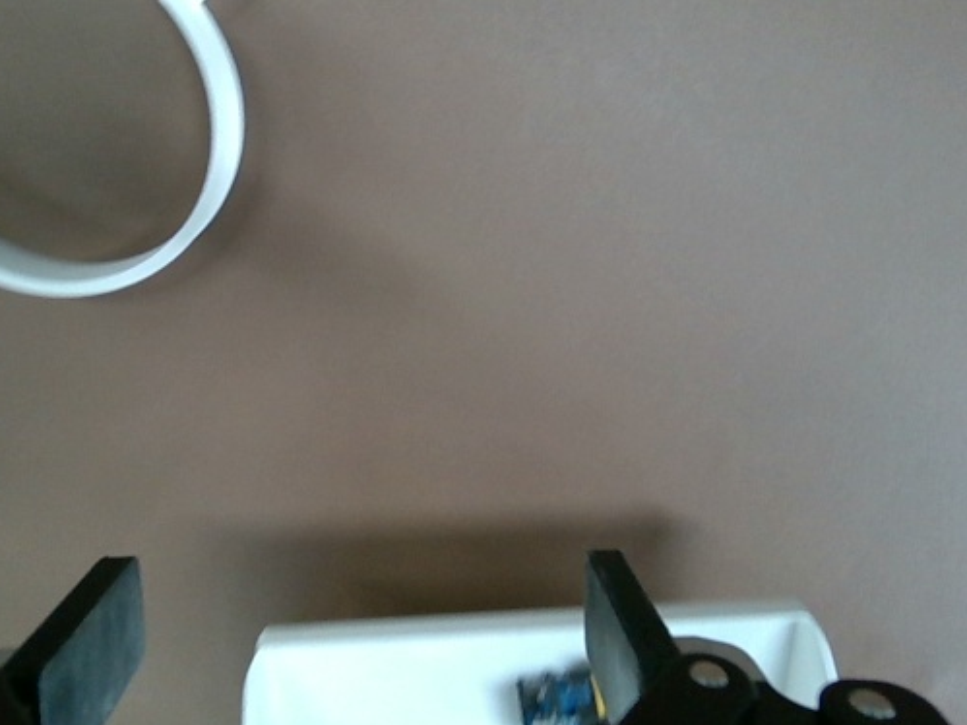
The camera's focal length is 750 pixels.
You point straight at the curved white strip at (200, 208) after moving 8.6 cm to the left and 8.1 cm up.
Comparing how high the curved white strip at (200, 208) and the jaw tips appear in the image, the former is higher.
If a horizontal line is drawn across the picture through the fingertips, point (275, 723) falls below it.
